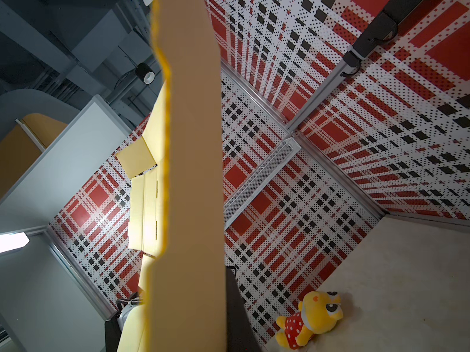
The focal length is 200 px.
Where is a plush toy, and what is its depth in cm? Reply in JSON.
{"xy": [318, 316], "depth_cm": 52.8}
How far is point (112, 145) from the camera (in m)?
0.91
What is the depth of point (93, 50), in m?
2.02
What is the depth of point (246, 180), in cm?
80.1
